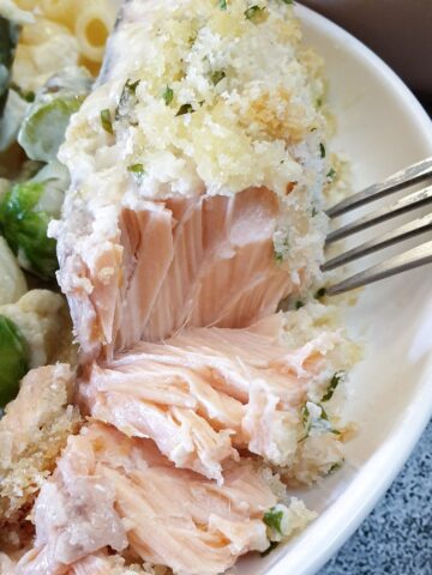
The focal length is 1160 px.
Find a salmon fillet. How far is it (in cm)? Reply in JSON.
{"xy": [215, 393], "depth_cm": 22.4}
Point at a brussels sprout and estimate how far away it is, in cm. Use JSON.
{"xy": [53, 114], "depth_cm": 27.0}
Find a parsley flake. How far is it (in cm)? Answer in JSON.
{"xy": [125, 97], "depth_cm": 24.4}
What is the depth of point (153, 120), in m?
0.233
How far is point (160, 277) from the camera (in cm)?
23.6
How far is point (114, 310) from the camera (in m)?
0.231
